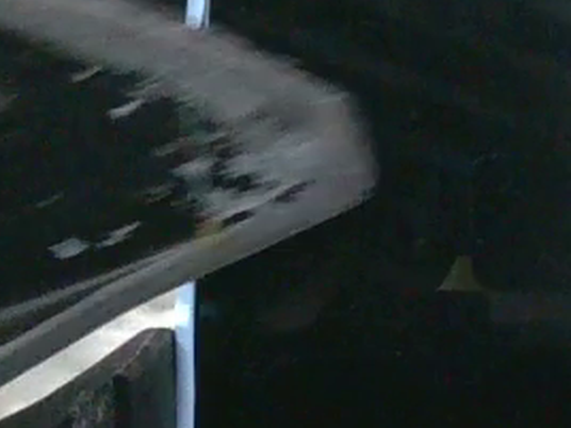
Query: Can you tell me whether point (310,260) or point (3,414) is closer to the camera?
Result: point (310,260)
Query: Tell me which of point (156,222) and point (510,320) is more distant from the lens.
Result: point (510,320)
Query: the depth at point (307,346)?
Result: 14.5 cm
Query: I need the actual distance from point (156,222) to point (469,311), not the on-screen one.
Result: 6.2 cm
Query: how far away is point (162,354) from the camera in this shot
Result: 14.0 cm
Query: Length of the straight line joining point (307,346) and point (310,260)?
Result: 1.3 cm
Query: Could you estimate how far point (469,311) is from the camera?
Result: 13.9 cm
